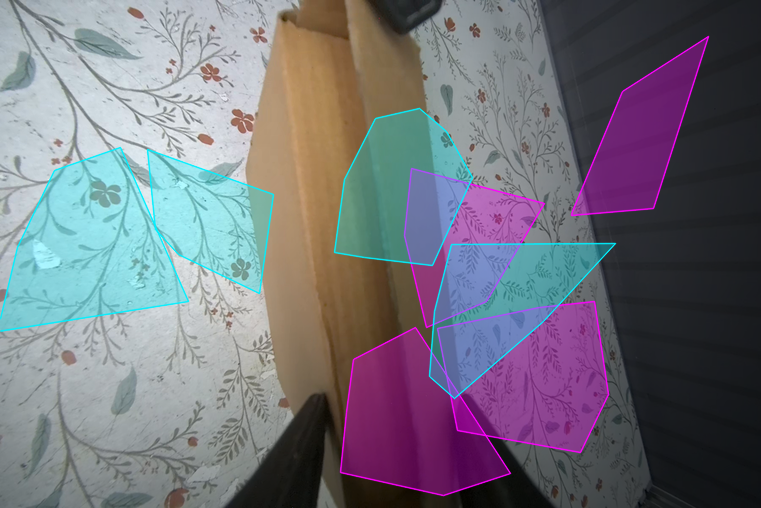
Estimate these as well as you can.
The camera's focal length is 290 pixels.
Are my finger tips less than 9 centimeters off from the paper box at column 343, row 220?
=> yep
